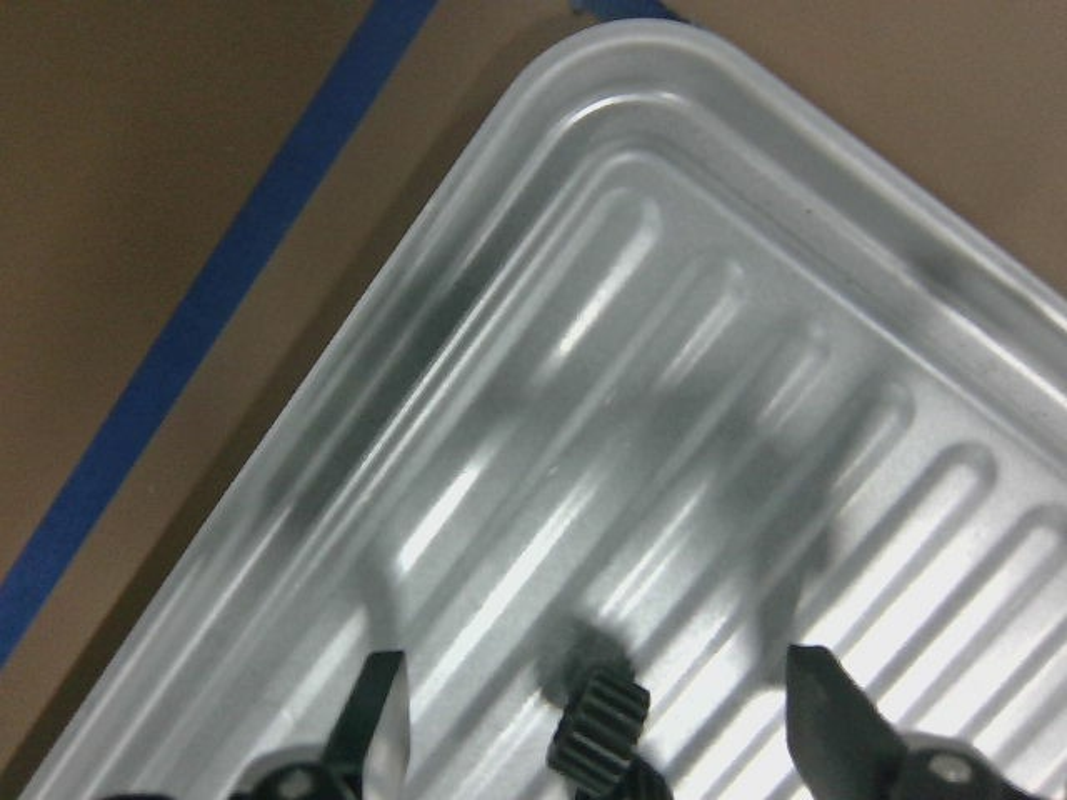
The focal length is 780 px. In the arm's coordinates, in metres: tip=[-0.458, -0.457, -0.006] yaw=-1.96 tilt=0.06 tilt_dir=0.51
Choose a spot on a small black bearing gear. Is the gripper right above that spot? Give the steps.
Small black bearing gear: at (601, 734)
Going straight down, the gripper lands at: (593, 679)
Gap right in the picture ≈ 0.000 m
Gap up in the picture ≈ -0.003 m
Picture right, in the arm's axes = (cos(yaw), sin(yaw)) = (cos(-1.96), sin(-1.96)) = (-0.379, -0.925)
Picture up, in the arm's axes = (-sin(yaw), cos(yaw)) = (0.925, -0.379)
Move = gap right × picture right + gap up × picture up = 0.000 × (-0.379, -0.925) + (-0.003) × (0.925, -0.379) = (-0.003, 0.001) m
Target = tip + move = (-0.458, -0.457) + (-0.003, 0.001) = (-0.461, -0.456) m
Length of the move = √((-0.003)² + 0.001²) = 0.003 m
Lined up (within 0.02 m)? 0.003 < 0.02, so yes
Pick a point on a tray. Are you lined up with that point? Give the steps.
Tray: at (499, 249)
Going straight down, the gripper lands at: (593, 679)
Gap right in the picture ≈ -0.017 m
Gap up in the picture ≈ 0.087 m
Picture right, in the arm's axes = (cos(yaw), sin(yaw)) = (cos(-1.96), sin(-1.96)) = (-0.379, -0.925)
Picture up, in the arm's axes = (-sin(yaw), cos(yaw)) = (0.925, -0.379)
Move = gap right × picture right + gap up × picture up = -0.017 × (-0.379, -0.925) + 0.087 × (0.925, -0.379) = (0.087, -0.017) m
Target = tip + move = (-0.458, -0.457) + (0.087, -0.017) = (-0.371, -0.474) m
Length of the move = √(0.087² + (-0.017)²) = 0.089 m
Lined up (within 0.02 m)? 0.089 ≥ 0.02, so no
